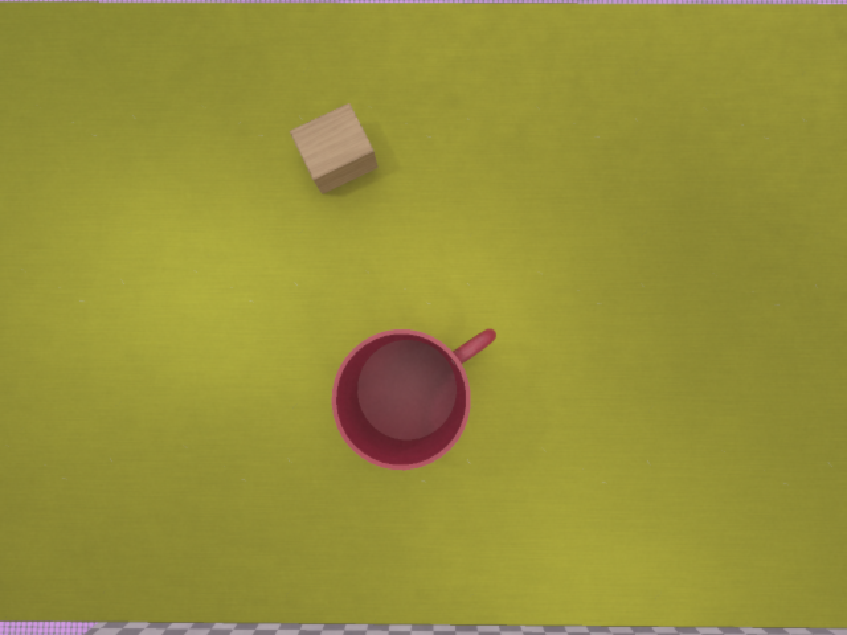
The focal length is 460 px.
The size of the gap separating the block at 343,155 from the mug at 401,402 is 0.14 m.
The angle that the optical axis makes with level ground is 85 degrees.
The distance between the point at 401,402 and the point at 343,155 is 0.21 m.
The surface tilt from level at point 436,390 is 0 degrees.
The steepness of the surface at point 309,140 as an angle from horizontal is 0 degrees.
